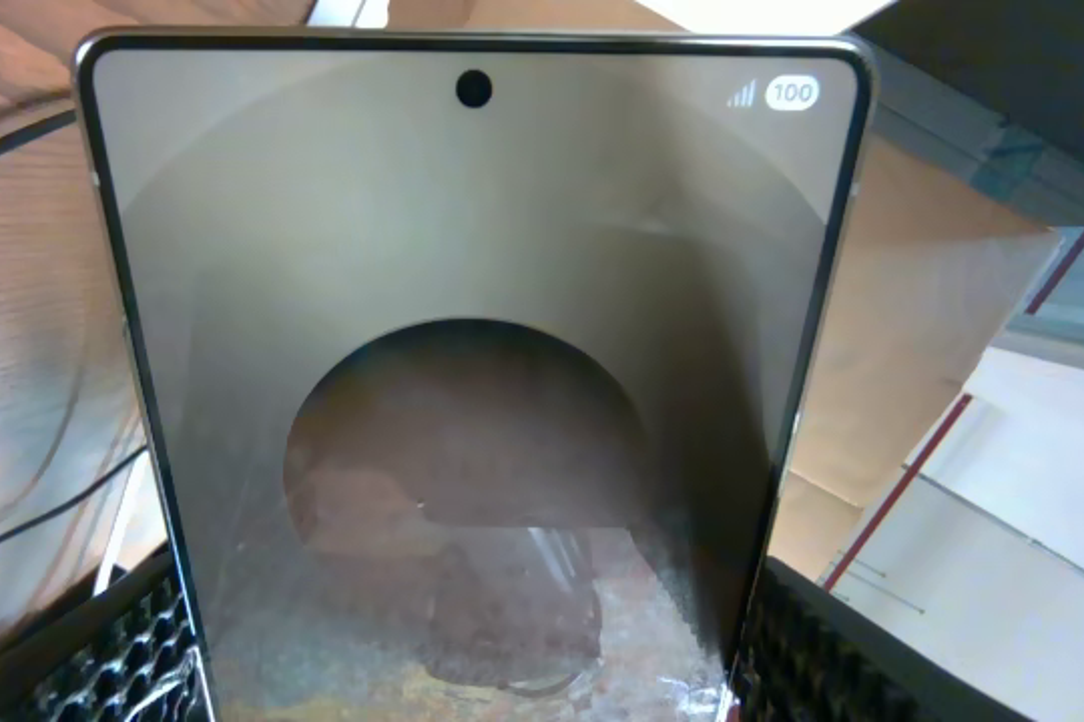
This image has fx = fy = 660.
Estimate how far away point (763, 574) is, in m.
0.092
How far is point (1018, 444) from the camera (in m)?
2.427
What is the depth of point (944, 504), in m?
2.729
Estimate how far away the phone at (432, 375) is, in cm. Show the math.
Physical size: about 8.1 cm
Opposite edges: (137, 375), (805, 375)
Size in pixels = 805 - 137 = 668 px
Depth = focal length * physical size / size in pixels = 660 * 8.1 / 668 = 8.0 cm
